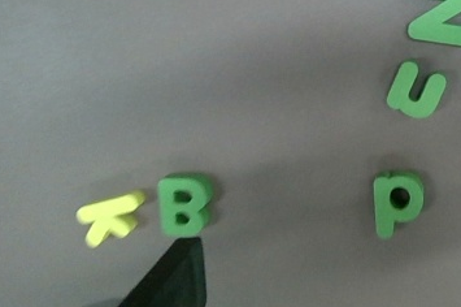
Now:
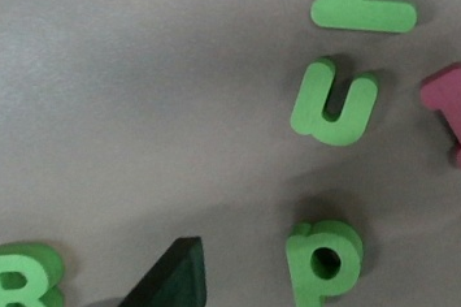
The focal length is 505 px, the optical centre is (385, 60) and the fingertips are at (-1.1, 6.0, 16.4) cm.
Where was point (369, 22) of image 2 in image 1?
[445, 38]
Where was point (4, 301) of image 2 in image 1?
[175, 210]
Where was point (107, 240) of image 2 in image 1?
[246, 175]
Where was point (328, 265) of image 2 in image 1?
[399, 202]
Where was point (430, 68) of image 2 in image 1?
out of view
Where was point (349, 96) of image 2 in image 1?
[427, 86]
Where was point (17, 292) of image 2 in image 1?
[184, 205]
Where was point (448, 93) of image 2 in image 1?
out of view
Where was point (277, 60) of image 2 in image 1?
[380, 59]
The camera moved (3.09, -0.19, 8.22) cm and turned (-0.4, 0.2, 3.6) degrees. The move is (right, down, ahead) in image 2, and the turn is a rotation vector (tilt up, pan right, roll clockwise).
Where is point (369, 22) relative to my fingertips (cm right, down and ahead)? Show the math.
Same point in image 1: (445, 38)
Lens distortion: small
Without the rotation = (445, 38) rotated by (0.4, -0.2, -3.6) degrees = (442, 31)
Disparity in x = 442 - 369 = 73 px
Pixels from centre = 442 - 385 = 57 px
Depth = (focal length * move right - pixels from centre * move ahead) / disparity = (505 * 3.09 - 57 * 8.22) / 73 = (1560.45 - 468.54) / 73 = 1091.91 / 73 = 15.0 cm
Right of the camera = (x - centre x) * depth / focal length = (369 - 385) * 15.0 / 505 = -0.5 cm
Down from the camera = (y - centre y) * depth / focal length = (22 - 60) * 15.0 / 505 = -1.1 cm
Offset = (right, down, depth) - fingertips = (-0.5, -1.1, 15.0) - (-1.1, 6.0, 16.4) = (0.6, -7.1, -1.4) cm
If I closed now, would that point be between the fingertips? no
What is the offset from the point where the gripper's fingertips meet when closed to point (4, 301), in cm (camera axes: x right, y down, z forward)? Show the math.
Same point in image 1: (175, 210)
Lens distortion: small
Without the rotation = (175, 210) rotated by (0.4, -0.2, -3.6) degrees = (183, 219)
Disparity in x = 183 - 4 = 179 px
Pixels from centre = 183 - 385 = -202 px
Depth = (focal length * move right - pixels from centre * move ahead) / disparity = (505 * 3.09 - (-202) * 8.22) / 179 = (1560.45 - (-1660.44)) / 179 = 3220.89 / 179 = 18.0 cm
Right of the camera: about -13.8 cm
Down from the camera: about 8.7 cm
Offset = (right, down, depth) - fingertips = (-13.8, 8.7, 18.0) - (-1.1, 6.0, 16.4) = (-12.7, 2.7, 1.6) cm
If I closed now, would that point be between the fingertips? no
